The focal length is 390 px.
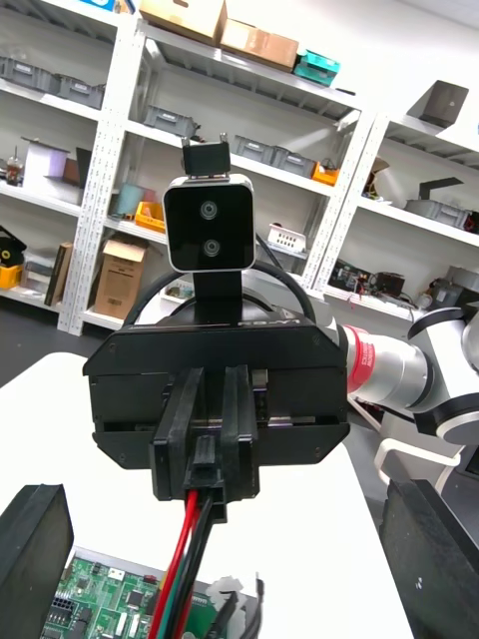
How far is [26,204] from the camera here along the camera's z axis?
99.53 inches

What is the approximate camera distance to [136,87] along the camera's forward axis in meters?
2.101

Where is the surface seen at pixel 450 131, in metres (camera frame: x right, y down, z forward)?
(1.196, -1.044, 2.160)

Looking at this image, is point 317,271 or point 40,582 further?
point 317,271

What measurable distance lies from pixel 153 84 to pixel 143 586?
2.708 meters

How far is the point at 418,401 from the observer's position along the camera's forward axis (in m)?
0.361

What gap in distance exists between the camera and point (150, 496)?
1.935 feet

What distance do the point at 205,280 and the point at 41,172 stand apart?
249.1 cm

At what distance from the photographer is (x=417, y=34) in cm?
224.2

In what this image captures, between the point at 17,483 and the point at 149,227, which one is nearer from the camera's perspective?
the point at 17,483

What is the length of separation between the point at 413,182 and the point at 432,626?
281.3 centimetres

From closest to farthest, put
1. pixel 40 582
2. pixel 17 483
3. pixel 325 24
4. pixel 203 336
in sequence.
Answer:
pixel 40 582
pixel 203 336
pixel 17 483
pixel 325 24

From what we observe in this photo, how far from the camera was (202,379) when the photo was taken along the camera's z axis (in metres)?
0.158

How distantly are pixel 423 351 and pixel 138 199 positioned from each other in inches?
89.22

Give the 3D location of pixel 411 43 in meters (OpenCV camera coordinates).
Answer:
(1.020, -1.599, 2.249)

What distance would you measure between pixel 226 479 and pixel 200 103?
2.732 metres

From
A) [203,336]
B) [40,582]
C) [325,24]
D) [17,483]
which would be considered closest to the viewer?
[40,582]

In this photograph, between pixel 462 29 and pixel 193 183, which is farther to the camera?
pixel 462 29

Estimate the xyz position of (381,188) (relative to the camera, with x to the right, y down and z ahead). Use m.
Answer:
(0.932, -0.833, 2.496)

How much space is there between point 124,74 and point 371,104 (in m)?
1.325

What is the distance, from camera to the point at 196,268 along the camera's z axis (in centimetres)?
19.1

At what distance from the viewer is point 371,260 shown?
275.7 centimetres

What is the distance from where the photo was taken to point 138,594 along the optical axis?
0.992 feet
